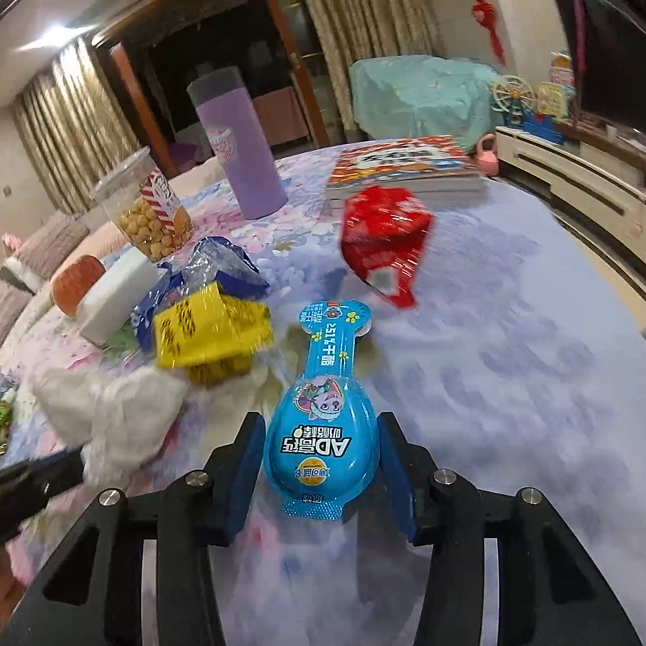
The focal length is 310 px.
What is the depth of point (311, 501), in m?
0.095
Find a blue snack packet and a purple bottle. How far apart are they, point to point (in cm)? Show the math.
Blue snack packet: at (323, 438), depth ≈ 10.3 cm
Purple bottle: at (221, 99), depth ≈ 24.5 cm
Gap across the image ≈ 31.7 cm
Depth gap = 24.5 - 10.3 = 14.2 cm
Straight-line distance = sqrt(gap across the image^2 + depth gap^2) = sqrt(31.7^2 + 14.2^2) = 34.7 cm
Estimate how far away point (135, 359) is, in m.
0.218
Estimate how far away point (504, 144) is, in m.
1.168
